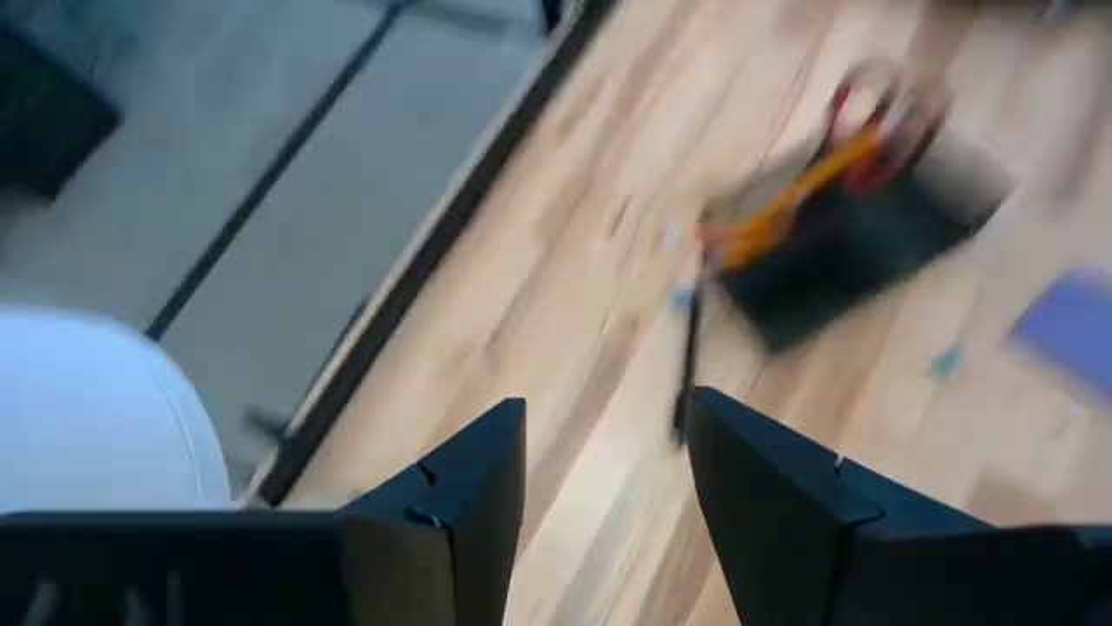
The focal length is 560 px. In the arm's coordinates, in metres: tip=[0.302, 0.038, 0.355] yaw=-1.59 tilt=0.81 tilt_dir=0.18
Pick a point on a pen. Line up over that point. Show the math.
Pen: at (685, 364)
Where the gripper would land: (668, 540)
Gap right in the picture ≈ 0.025 m
Gap up in the picture ≈ 0.141 m
Picture right, in the arm's axes = (cos(yaw), sin(yaw)) = (cos(-1.59), sin(-1.59)) = (-0.019, -1.000)
Picture up, in the arm's axes = (-sin(yaw), cos(yaw)) = (1.000, -0.019)
Move = gap right × picture right + gap up × picture up = 0.025 × (-0.019, -1.000) + 0.141 × (1.000, -0.019) = (0.141, -0.028) m
Goal = tip + move = (0.302, 0.038) + (0.141, -0.028) = (0.443, 0.010) m
Distance to move = √(0.141² + (-0.028)²) = 0.144 m
Lined up to begin with (within 0.02 m)? 0.144 ≥ 0.02, so no
